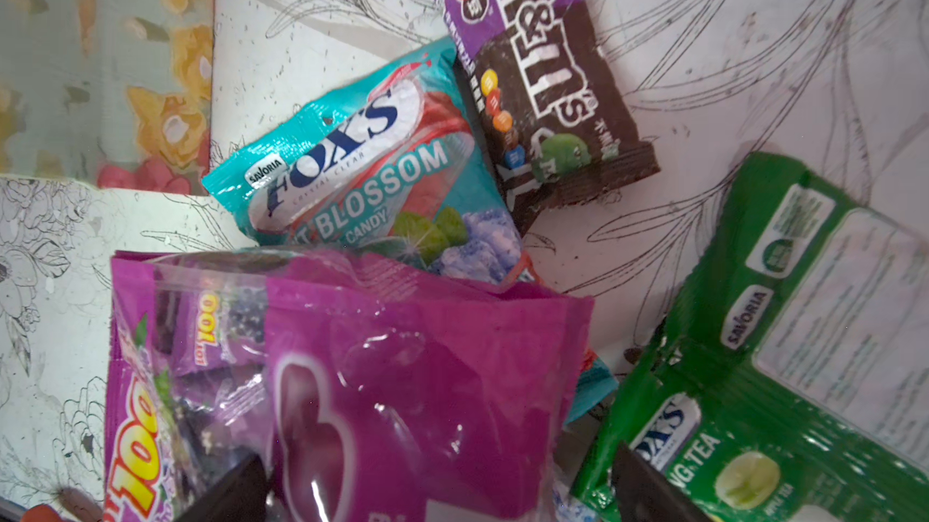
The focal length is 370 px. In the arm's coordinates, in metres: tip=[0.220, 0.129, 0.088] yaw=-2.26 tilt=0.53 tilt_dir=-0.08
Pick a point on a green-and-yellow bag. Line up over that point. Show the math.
Green-and-yellow bag: at (772, 401)
Going straight down, the gripper lands at: (441, 477)
Gap right in the picture ≈ 0.090 m
Gap up in the picture ≈ 0.013 m
Picture right, in the arm's axes = (cos(yaw), sin(yaw)) = (cos(-2.26), sin(-2.26)) = (-0.636, -0.772)
Picture up, in the arm's axes = (-sin(yaw), cos(yaw)) = (0.772, -0.636)
Move = gap right × picture right + gap up × picture up = 0.090 × (-0.636, -0.772) + 0.013 × (0.772, -0.636) = (-0.047, -0.078) m
Target = tip + move = (0.220, 0.129) + (-0.047, -0.078) = (0.173, 0.051) m
Length of the move = √((-0.047)² + (-0.078)²) = 0.091 m
Already lined up (within 0.02 m)? 0.091 ≥ 0.02, so no
